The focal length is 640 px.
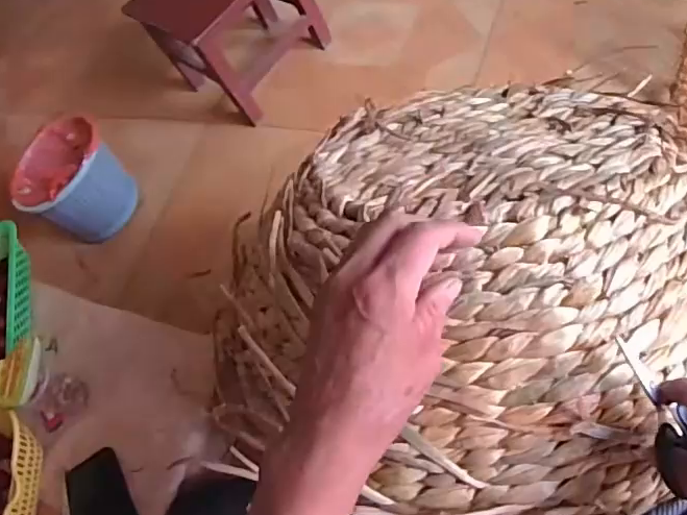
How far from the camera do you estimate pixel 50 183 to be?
1250mm

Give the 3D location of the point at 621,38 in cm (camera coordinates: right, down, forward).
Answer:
(55.9, -45.8, 116.5)

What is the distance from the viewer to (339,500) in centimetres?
33.0

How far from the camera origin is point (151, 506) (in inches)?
23.42

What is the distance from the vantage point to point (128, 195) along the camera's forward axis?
4.355 feet

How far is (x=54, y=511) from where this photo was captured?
0.62m

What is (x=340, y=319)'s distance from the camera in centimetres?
34.2

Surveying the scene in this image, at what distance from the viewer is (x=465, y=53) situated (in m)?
1.32

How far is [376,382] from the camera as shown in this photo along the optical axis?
33.2 centimetres

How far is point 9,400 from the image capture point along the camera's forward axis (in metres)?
0.58
